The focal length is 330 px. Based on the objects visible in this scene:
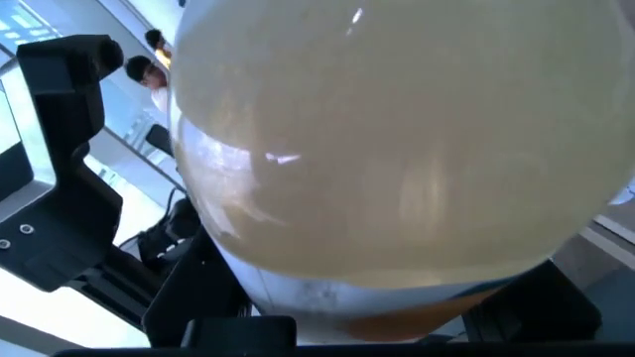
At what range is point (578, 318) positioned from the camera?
6.4 centimetres

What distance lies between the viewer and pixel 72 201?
23.9 cm

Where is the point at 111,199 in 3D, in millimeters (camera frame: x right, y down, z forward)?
(-170, 18, 265)

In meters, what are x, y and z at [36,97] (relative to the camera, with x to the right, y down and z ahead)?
(-0.166, -0.048, 0.189)

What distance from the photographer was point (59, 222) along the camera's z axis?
0.234 meters

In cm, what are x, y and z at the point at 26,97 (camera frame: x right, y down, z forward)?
(-17.1, -4.7, 18.7)

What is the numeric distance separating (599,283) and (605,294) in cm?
3.5

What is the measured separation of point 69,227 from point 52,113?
87 mm

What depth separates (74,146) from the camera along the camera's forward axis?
23.2 centimetres

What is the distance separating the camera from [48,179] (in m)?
0.218

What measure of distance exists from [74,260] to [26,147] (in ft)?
0.315

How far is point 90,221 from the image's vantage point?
248 millimetres

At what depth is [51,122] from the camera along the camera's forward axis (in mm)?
205

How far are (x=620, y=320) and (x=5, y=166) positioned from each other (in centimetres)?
129.4

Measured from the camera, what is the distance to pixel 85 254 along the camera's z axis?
251mm

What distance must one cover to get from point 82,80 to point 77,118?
38mm

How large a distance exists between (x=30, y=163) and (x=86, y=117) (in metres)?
0.045

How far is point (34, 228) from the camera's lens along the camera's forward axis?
0.231 metres
